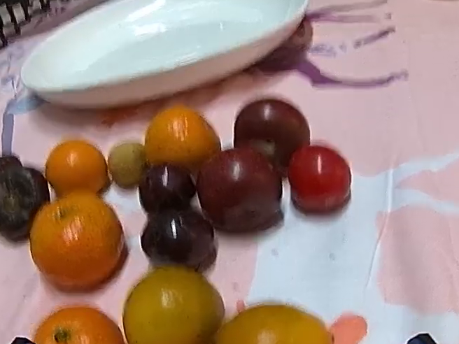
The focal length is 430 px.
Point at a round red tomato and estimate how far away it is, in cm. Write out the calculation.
Pixel: (318, 169)
Edge pixels: (317, 146), (322, 213)
Size in pixels = √((322 - 317)² + (213 - 146)²) = 67 px
True size ≈ 3.0 cm
Depth = focal length · true size / size in pixels = 430 · 3.0 / 67 = 19.3 cm
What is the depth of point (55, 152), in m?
0.230
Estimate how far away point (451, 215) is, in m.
0.176
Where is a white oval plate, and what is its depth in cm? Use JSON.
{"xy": [161, 40], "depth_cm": 37.8}
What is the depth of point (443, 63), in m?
0.266
